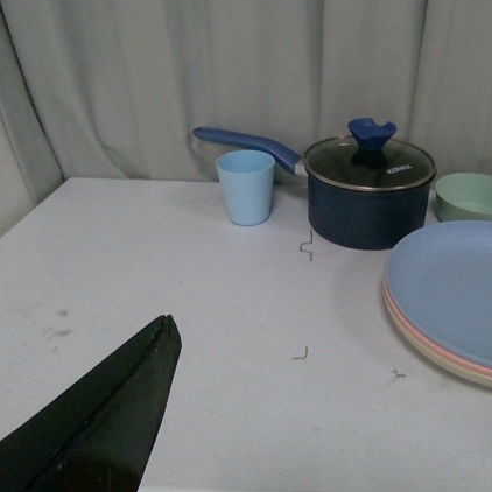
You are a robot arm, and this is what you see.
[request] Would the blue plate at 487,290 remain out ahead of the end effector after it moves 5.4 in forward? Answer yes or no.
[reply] Yes
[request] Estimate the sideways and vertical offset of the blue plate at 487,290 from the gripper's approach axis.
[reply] It's 17.9 cm right and 24.7 cm down.
